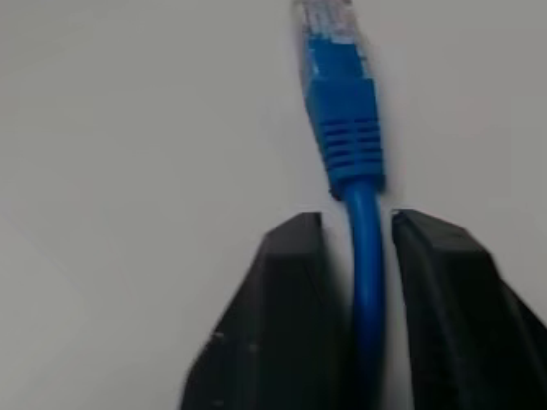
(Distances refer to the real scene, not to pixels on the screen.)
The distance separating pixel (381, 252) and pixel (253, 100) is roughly 4.2cm.
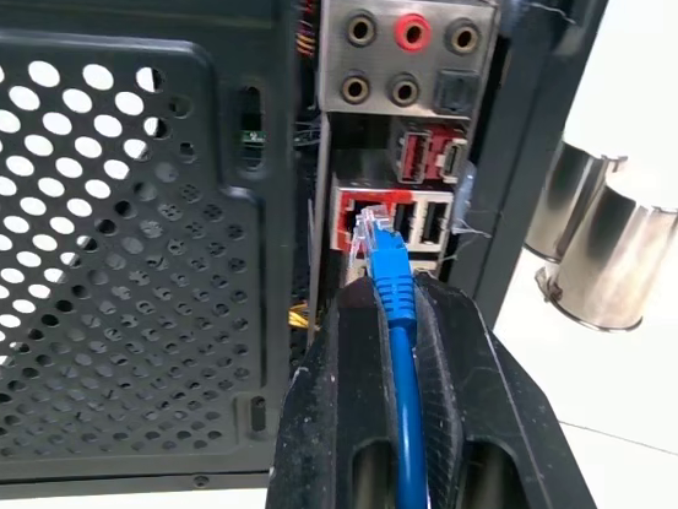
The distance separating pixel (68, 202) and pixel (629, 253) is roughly 28.4cm.
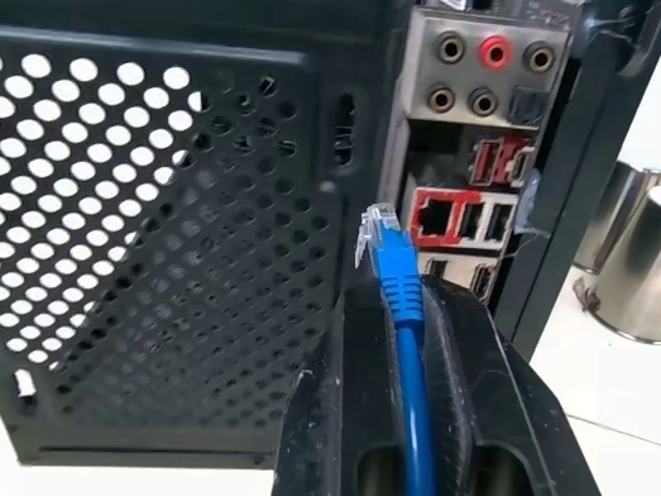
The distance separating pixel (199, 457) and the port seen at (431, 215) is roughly 13.8cm.
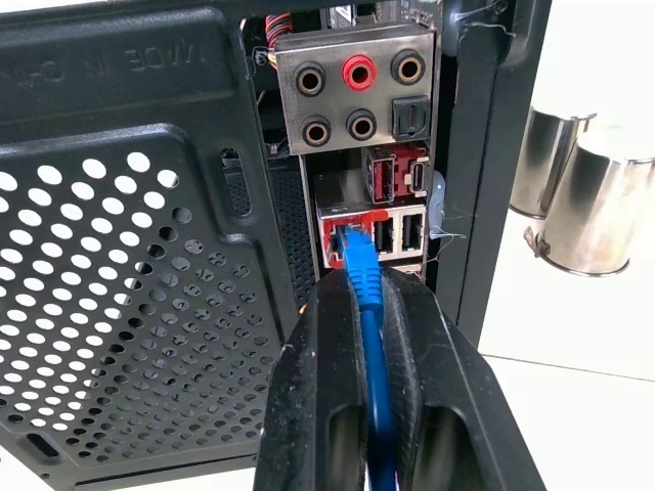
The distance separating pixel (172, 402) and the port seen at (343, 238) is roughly 9.9cm.
